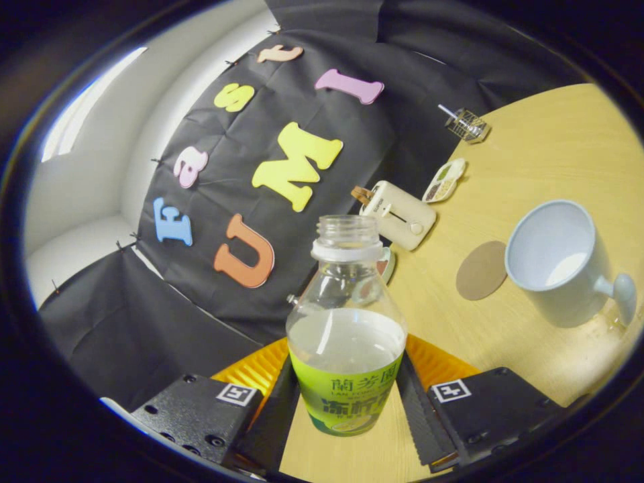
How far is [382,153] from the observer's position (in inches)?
26.31

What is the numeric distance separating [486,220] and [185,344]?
3.395 feet

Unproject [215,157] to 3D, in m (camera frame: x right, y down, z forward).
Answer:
(-0.480, -0.420, 0.794)

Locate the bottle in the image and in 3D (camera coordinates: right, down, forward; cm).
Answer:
[346, 322], at (1.0, 4.1, 8.9)

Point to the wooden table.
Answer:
(555, 154)

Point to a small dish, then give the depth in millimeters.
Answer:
(445, 180), 477 millimeters

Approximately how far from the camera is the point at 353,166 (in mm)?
700

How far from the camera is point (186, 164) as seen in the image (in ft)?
2.688

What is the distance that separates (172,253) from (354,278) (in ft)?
3.777

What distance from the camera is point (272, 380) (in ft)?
0.272

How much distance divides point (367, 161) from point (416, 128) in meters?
0.248

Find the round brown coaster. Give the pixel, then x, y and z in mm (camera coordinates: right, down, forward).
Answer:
(481, 270), at (211, 44, 227)

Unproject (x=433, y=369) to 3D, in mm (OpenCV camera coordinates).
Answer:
(54, 75, 80)

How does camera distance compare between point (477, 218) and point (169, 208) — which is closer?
point (477, 218)

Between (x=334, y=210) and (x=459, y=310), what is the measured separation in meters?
0.578

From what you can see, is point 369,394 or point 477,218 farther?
point 477,218

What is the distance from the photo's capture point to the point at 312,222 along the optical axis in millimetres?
763

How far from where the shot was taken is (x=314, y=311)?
95 millimetres

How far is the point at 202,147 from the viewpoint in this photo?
0.796 m

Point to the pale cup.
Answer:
(559, 261)

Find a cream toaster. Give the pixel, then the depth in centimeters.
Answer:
(398, 215), 43.4 centimeters

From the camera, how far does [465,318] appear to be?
0.201 m

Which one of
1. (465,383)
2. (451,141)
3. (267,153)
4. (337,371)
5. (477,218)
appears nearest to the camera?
(465,383)
